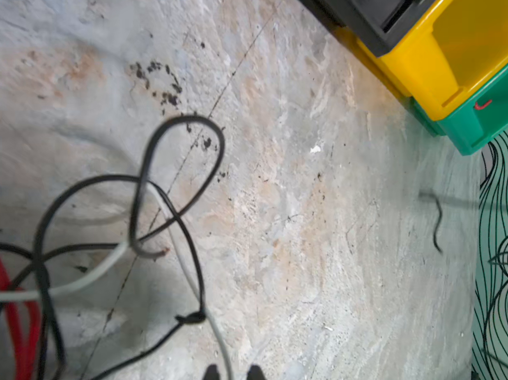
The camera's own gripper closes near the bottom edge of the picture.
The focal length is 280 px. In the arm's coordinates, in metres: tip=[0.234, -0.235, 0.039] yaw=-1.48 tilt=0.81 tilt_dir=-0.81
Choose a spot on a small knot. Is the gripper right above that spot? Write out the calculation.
Small knot: at (196, 317)
Spot straight below the gripper: (180, 345)
Offset right in the picture: about 0.008 m
Offset up in the picture: about 0.009 m
Picture right, in the arm's axes = (cos(yaw), sin(yaw)) = (cos(-1.48), sin(-1.48)) = (0.091, -0.996)
Picture up, in the arm's axes = (-sin(yaw), cos(yaw)) = (0.996, 0.091)
Move = offset right * picture right + offset up * picture up = 0.008 * (0.091, -0.996) + 0.009 * (0.996, 0.091) = (0.010, -0.007) m
Goal = tip + move = (0.234, -0.235) + (0.010, -0.007) = (0.244, -0.242) m
Length of the move = sqrt(0.010^2 + (-0.007)^2) = 0.012 m
Lined up (within 0.02 m)? 0.012 < 0.02, so yes
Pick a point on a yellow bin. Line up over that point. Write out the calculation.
Yellow bin: at (445, 74)
Spot straight below the gripper: (180, 345)
Offset right in the picture: about 0.204 m
Offset up in the picture: about 0.156 m
Picture right, in the arm's axes = (cos(yaw), sin(yaw)) = (cos(-1.48), sin(-1.48)) = (0.091, -0.996)
Picture up, in the arm's axes = (-sin(yaw), cos(yaw)) = (0.996, 0.091)
Move = offset right * picture right + offset up * picture up = 0.204 * (0.091, -0.996) + 0.156 * (0.996, 0.091) = (0.174, -0.189) m
Goal = tip + move = (0.234, -0.235) + (0.174, -0.189) = (0.408, -0.424) m
Length of the move = sqrt(0.174^2 + (-0.189)^2) = 0.257 m
Already lined up (within 0.02 m)? 0.257 >= 0.02, so no
